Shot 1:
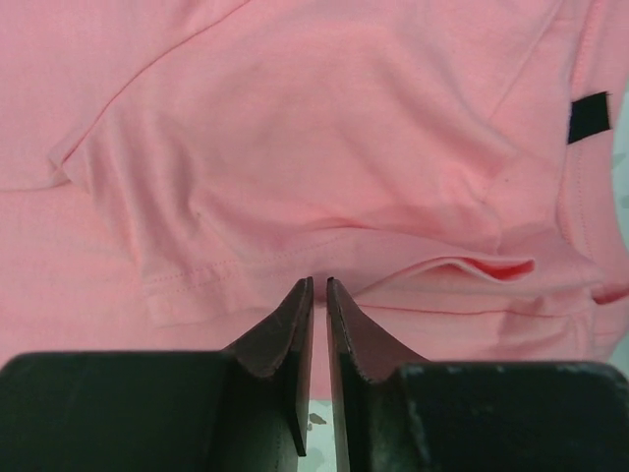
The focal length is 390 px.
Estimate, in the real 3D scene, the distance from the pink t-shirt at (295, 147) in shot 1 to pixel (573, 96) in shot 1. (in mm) 115 millimetres
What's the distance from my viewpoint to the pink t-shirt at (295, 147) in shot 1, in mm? 161 millimetres
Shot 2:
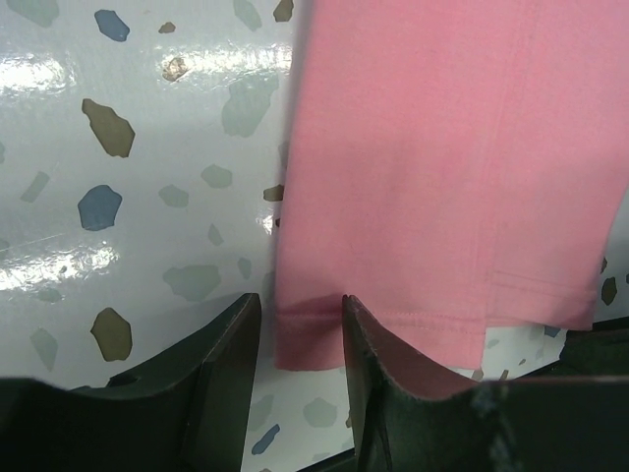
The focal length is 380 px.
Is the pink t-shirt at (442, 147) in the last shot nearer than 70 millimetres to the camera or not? no
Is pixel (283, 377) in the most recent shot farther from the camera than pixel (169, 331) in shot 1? no
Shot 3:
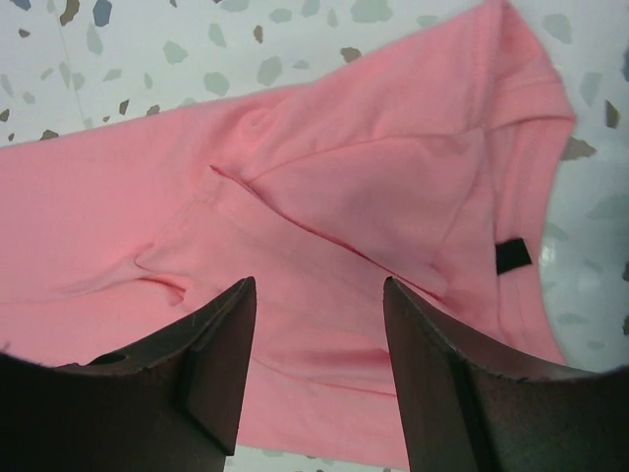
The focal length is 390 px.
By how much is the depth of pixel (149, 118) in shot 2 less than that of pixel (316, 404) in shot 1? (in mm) 79 millimetres
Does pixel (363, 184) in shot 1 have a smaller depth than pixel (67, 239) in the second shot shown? no
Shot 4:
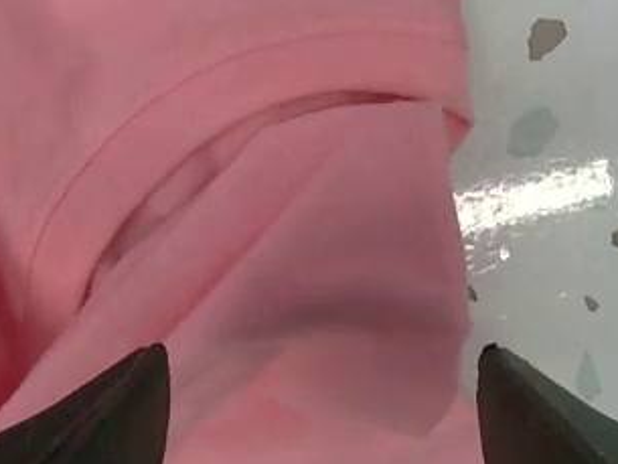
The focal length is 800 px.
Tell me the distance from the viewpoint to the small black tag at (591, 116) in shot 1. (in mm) 154 millimetres
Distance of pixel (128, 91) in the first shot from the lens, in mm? 154 millimetres
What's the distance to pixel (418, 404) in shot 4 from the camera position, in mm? 220 millimetres
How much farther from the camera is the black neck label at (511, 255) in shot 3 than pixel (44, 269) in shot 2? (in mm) 75 millimetres
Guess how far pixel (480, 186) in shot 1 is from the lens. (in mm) 164 millimetres
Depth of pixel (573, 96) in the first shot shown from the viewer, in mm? 155 millimetres
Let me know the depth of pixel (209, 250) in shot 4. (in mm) 196 millimetres
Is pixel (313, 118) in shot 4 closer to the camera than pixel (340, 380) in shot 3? yes
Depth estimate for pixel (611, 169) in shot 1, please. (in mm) 163 millimetres
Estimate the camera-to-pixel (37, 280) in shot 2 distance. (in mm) 123 millimetres
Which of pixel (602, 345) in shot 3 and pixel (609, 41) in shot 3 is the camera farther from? pixel (602, 345) in shot 3
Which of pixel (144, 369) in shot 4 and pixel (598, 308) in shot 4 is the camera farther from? pixel (598, 308) in shot 4
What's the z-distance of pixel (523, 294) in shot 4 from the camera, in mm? 217 millimetres
